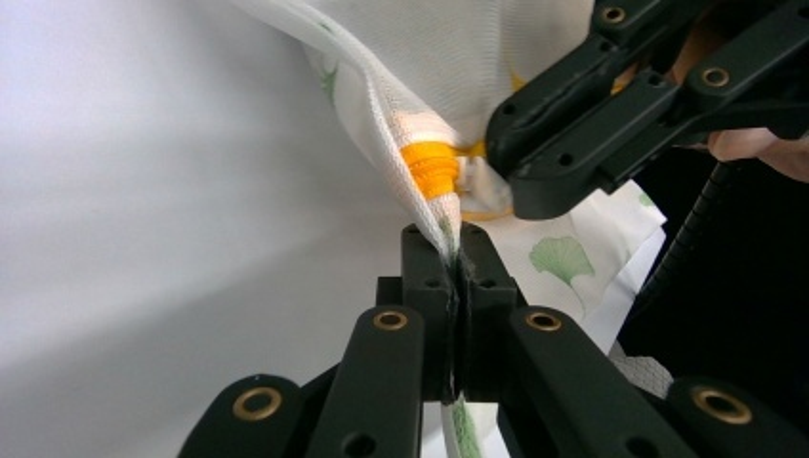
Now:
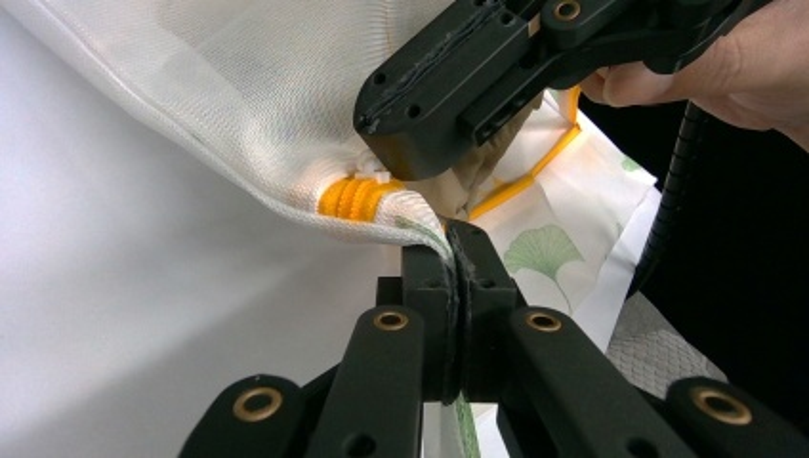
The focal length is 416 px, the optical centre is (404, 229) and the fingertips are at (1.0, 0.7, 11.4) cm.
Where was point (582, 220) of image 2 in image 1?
[597, 239]
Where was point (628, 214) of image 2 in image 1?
[637, 244]
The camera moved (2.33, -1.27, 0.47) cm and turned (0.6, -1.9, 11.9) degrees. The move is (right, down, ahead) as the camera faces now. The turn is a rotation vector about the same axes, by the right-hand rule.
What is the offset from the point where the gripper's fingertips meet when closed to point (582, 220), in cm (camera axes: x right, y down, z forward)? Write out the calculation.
In image 1: (597, 239)
Lens distortion: small
Corrected for the turn = (597, 239) rotated by (-0.6, 1.9, -11.9) degrees = (612, 201)
Disparity in x = 612 − 582 = 30 px
Pixels from centre = 612 − 404 = 208 px
Depth = (focal length × move right − pixels from centre × move ahead) ÷ disparity = (416 × 2.33 − 208 × 0.47) ÷ 30 = (969.28 − 97.76) ÷ 30 = 871.52 ÷ 30 = 29.1 cm
Right of the camera = (x − centre x) × depth ÷ focal length = (582 − 404) × 29.1 ÷ 416 = 12.5 cm
Down from the camera = (y − centre y) × depth ÷ focal length = (220 − 229) × 29.1 ÷ 416 = -0.6 cm
From the fingertips = (right, down, depth) − fingertips = (12.5, -0.6, 29.1) − (1.0, 0.7, 11.4) = (11.5, -1.3, 17.7) cm
Would closing now pinch that exact spot? no
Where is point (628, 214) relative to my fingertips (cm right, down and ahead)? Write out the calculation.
In image 1: (637, 244)
Lens distortion: small
Corrected for the turn = (637, 244) rotated by (-0.6, 1.9, -11.9) degrees = (654, 198)
Disparity in x = 654 − 628 = 26 px
Pixels from centre = 654 − 404 = 250 px
Depth = (focal length × move right − pixels from centre × move ahead) ÷ disparity = (416 × 2.33 − 250 × 0.47) ÷ 26 = (969.28 − 117.5) ÷ 26 = 851.78 ÷ 26 = 32.8 cm
Right of the camera ≈ 17.9 cm
Down from the camera ≈ -1.2 cm
From the fingertips = (right, down, depth) − fingertips = (17.9, -1.2, 32.8) − (1.0, 0.7, 11.4) = (16.9, -1.9, 21.4) cm
Would closing now pinch that exact spot? no
